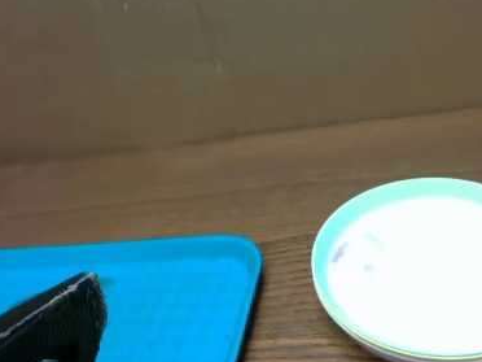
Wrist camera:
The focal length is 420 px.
Query: State the lateral offset of the turquoise tray at (179, 283) with respect to the gripper tips.
Result: left by 112 mm
Query: tcp to the turquoise tray at (179, 283) along the approach axis, how far
Result: 215 mm
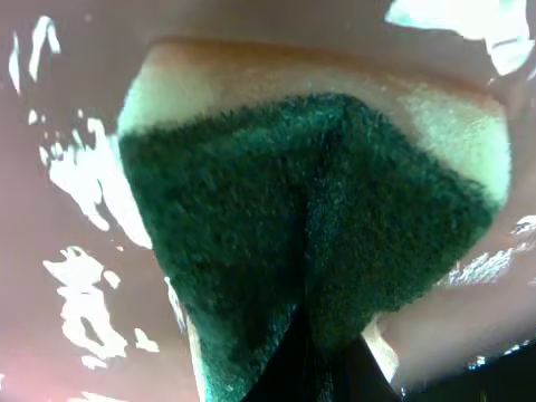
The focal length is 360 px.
Query: State the lateral offset of the sponge at (346, 141) with respect to the gripper tips.
Result: right by 6 mm
